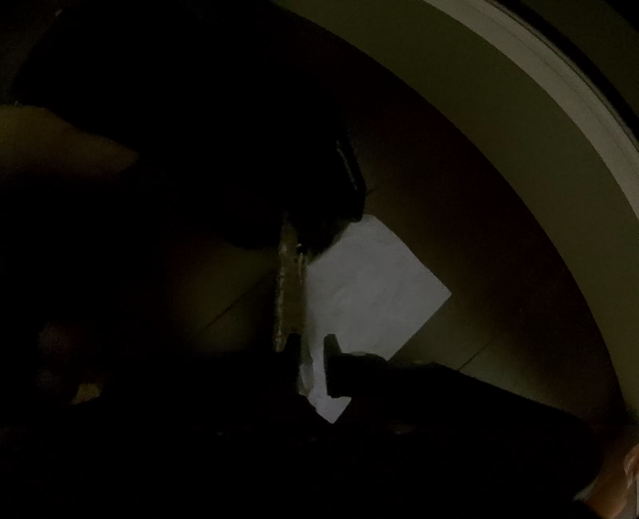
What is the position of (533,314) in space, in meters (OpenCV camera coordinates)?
(0.158, 0.031, 0.176)

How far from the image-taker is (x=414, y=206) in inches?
7.69

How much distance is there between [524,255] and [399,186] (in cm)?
10.4

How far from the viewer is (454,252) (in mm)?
189

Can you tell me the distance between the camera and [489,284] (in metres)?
0.18

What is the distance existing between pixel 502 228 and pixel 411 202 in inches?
2.75

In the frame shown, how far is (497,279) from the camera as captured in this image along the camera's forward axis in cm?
18.3

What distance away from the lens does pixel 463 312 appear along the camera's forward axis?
0.19 m

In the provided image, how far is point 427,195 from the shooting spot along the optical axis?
195mm

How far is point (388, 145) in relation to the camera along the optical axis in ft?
0.67

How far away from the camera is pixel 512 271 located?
0.595 ft

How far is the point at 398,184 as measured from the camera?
19.9 cm

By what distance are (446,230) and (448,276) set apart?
0.103 ft

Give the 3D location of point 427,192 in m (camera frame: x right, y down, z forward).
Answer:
(0.079, -0.055, 0.195)

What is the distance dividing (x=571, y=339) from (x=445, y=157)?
17.1cm

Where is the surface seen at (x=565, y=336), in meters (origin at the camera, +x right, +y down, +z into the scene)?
(0.192, 0.049, 0.169)
